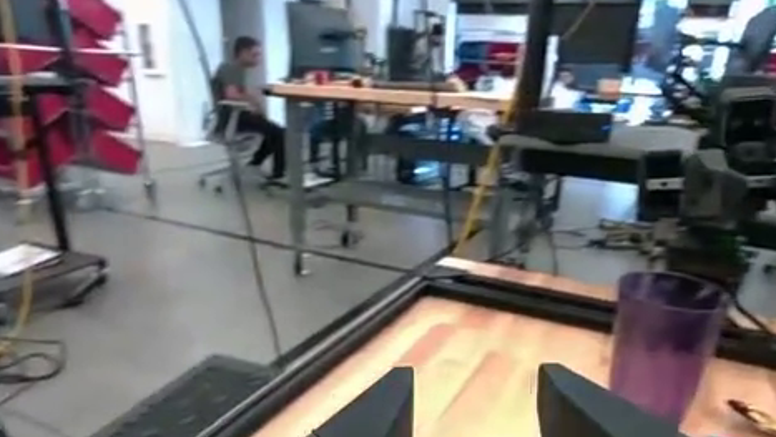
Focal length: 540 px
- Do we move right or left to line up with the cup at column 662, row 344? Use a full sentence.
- To grasp the cup at column 662, row 344, the jaws have to slide right.
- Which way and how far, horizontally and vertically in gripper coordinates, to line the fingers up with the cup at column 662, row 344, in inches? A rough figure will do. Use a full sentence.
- In the gripper's own frame, pointing the fingers straight at the cup at column 662, row 344 calls for a shift of 7 in to the right and 5 in down.
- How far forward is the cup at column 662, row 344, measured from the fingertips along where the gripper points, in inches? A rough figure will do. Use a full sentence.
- The along-axis distance from the fingertips to the cup at column 662, row 344 works out to 11 in.
